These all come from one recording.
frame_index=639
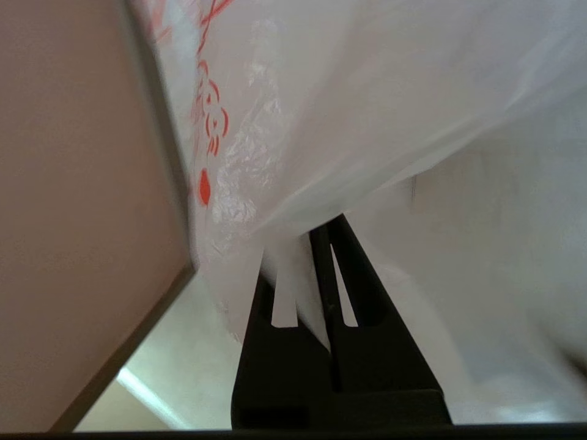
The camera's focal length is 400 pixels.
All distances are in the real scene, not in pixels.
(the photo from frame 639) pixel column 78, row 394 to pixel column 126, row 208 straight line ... 21.2 cm.
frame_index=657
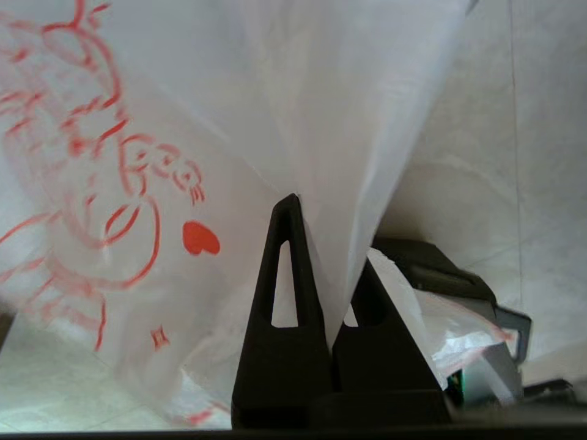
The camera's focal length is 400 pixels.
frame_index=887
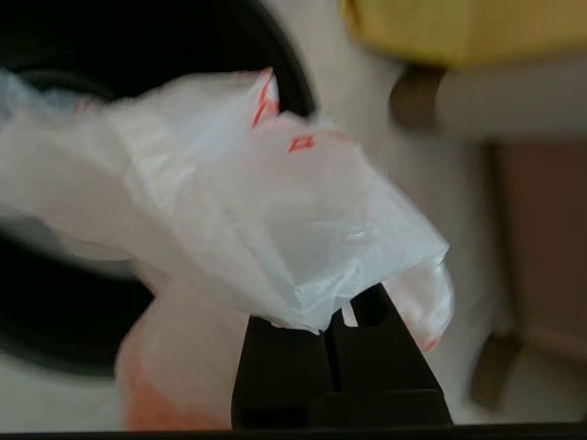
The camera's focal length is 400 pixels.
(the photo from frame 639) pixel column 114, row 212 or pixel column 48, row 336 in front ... Pixel column 48, row 336.
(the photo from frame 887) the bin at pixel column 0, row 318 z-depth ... 19.9 cm.
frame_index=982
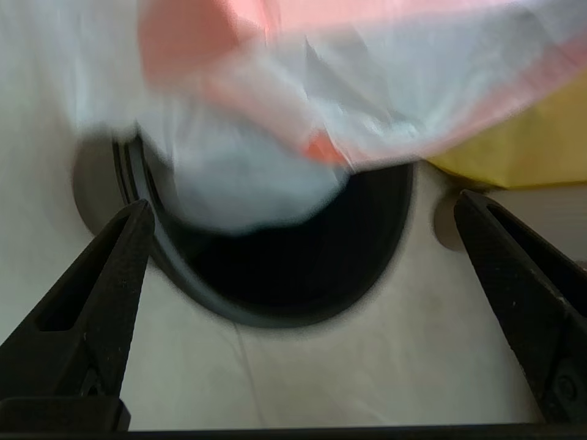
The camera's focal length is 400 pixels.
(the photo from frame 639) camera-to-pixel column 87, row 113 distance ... 39.7 cm.
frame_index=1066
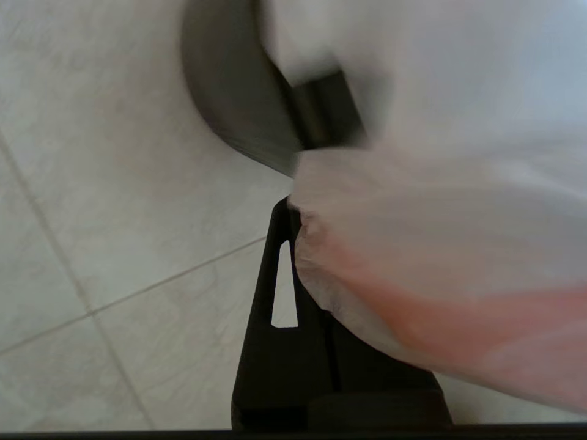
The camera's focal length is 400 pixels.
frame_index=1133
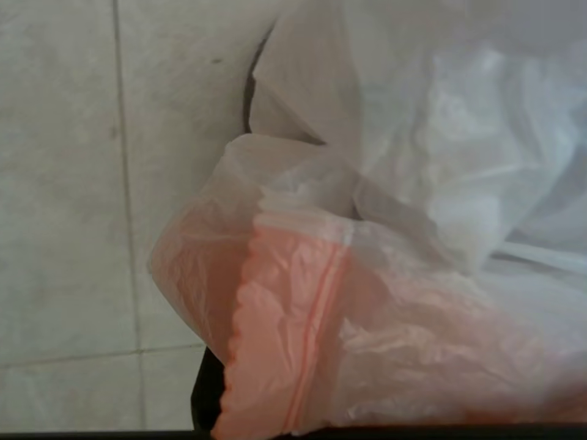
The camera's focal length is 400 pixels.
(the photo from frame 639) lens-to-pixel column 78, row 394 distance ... 41.2 cm.
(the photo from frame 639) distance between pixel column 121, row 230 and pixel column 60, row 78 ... 17.5 cm.
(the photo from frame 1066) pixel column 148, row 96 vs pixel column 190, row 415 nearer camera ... Pixel column 148, row 96.
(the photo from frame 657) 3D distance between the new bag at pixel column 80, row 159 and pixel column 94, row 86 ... 11.4 cm.
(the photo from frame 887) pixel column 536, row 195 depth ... 106.2 cm.
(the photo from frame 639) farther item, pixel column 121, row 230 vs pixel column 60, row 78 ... Pixel column 121, row 230.
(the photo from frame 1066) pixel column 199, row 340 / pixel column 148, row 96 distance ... 23.3 cm.
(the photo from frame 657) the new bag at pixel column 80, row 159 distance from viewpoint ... 55.5 cm.
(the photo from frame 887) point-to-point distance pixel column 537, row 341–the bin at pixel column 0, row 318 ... 130.3 cm.
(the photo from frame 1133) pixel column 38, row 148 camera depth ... 29.7 cm.
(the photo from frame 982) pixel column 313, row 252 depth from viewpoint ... 35.9 cm.
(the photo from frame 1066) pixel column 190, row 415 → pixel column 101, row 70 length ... 34.0 cm.
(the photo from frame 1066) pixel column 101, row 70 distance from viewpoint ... 30.1 cm.
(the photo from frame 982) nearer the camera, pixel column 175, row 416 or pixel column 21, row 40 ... Pixel column 21, row 40.
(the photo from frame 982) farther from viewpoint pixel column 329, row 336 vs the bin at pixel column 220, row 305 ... Pixel column 329, row 336.
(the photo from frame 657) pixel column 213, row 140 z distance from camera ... 58.9 cm.
